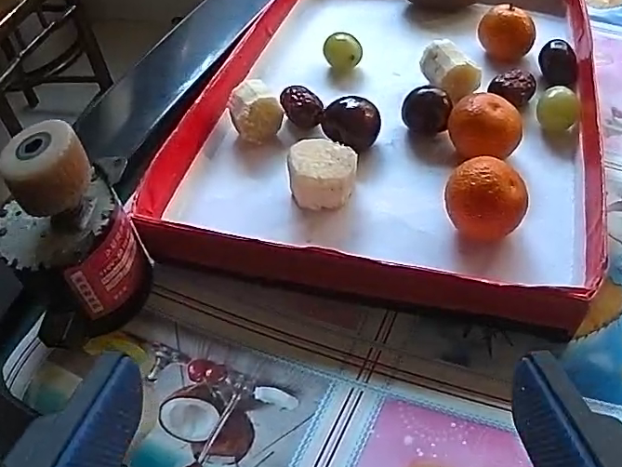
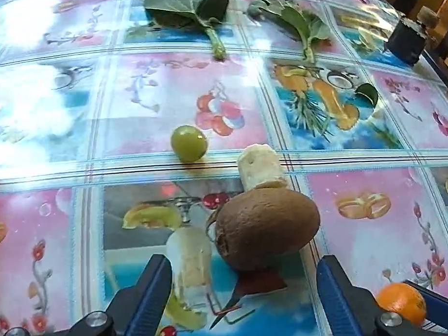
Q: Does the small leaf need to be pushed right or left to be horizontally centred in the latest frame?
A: left
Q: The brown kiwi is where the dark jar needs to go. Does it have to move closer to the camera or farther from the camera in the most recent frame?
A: closer
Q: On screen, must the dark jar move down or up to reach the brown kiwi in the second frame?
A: down
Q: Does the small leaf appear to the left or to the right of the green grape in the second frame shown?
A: right
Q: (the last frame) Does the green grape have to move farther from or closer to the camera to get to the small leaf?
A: farther
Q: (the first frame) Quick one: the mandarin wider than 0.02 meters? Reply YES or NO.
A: YES
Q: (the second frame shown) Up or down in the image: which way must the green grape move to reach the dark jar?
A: up
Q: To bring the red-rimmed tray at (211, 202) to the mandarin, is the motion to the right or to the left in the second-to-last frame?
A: right
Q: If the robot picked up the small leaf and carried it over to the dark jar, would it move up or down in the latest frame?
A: up
